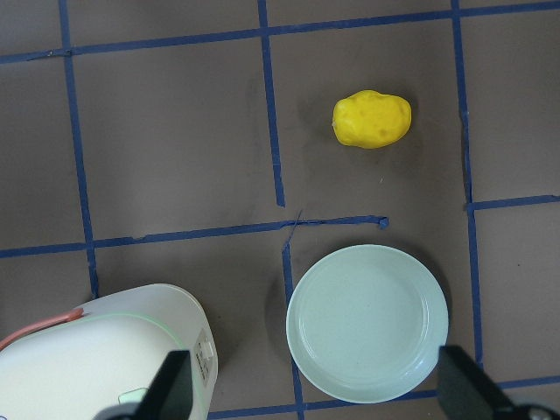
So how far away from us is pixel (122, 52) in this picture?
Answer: In this image, the depth of pixel (122, 52) is roughly 0.494 m.
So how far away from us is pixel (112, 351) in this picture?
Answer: In this image, the depth of pixel (112, 351) is roughly 0.336 m.
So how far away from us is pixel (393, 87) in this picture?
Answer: In this image, the depth of pixel (393, 87) is roughly 0.502 m.
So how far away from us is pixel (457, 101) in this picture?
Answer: In this image, the depth of pixel (457, 101) is roughly 0.504 m.
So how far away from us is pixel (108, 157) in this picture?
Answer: In this image, the depth of pixel (108, 157) is roughly 0.503 m.
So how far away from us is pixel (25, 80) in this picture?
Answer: In this image, the depth of pixel (25, 80) is roughly 0.494 m.
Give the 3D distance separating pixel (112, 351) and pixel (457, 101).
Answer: As the crow flies, pixel (112, 351) to pixel (457, 101) is 0.469 m.
